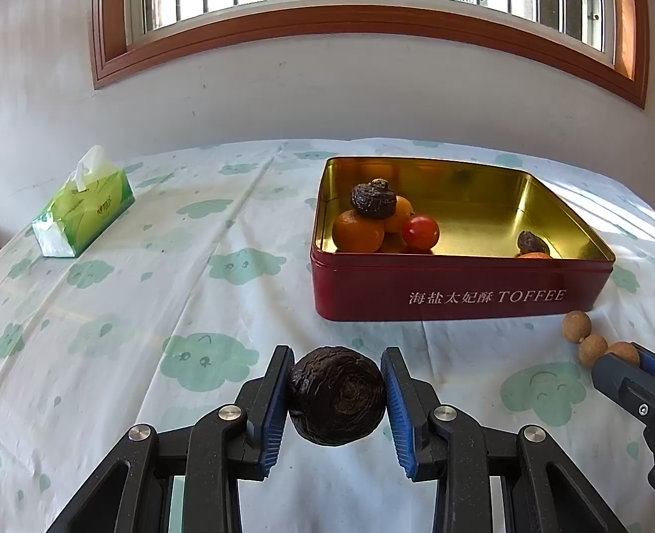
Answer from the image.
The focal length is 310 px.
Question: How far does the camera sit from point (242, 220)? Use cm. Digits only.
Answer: 30.5

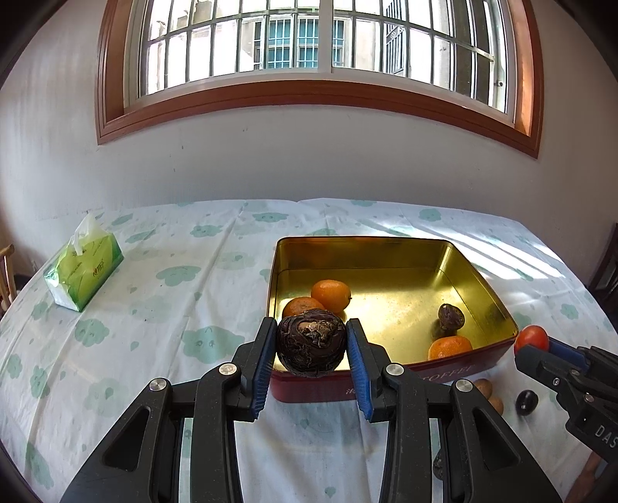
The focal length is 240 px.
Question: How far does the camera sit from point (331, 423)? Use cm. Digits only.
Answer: 15.2

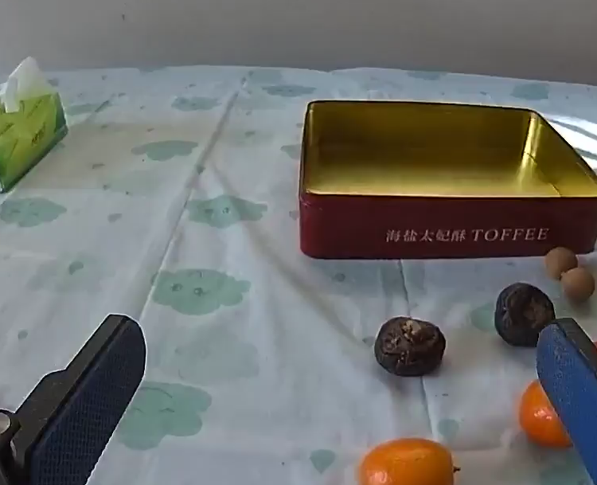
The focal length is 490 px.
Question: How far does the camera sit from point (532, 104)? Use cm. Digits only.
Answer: 65.9

